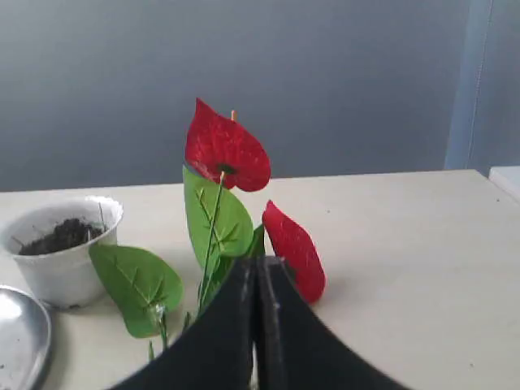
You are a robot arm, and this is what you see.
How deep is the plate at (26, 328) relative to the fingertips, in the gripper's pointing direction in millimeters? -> Estimated 224 millimeters.
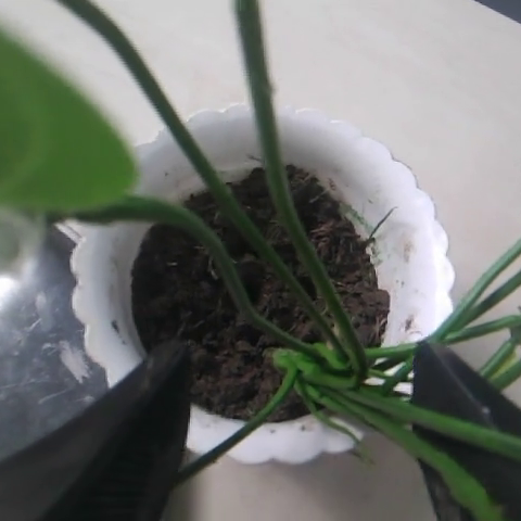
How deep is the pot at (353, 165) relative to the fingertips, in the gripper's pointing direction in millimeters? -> Estimated 103 millimeters.
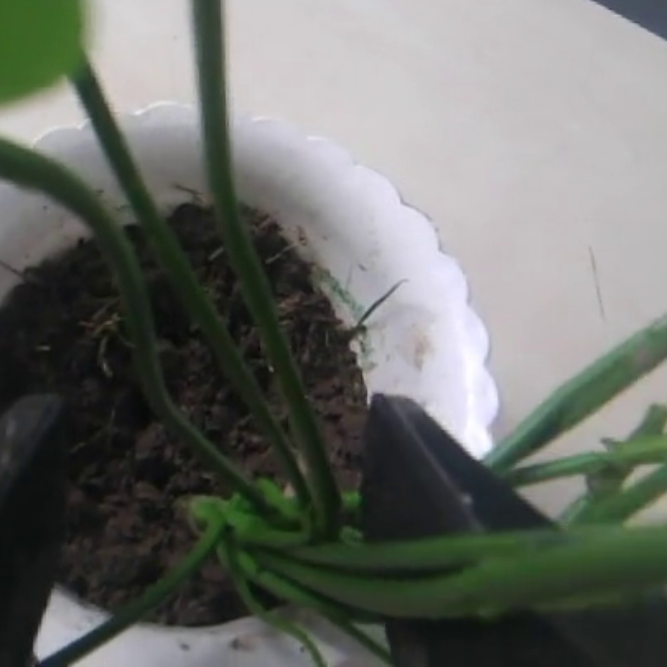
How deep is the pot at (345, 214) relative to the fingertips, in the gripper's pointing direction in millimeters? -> Estimated 85 millimeters.
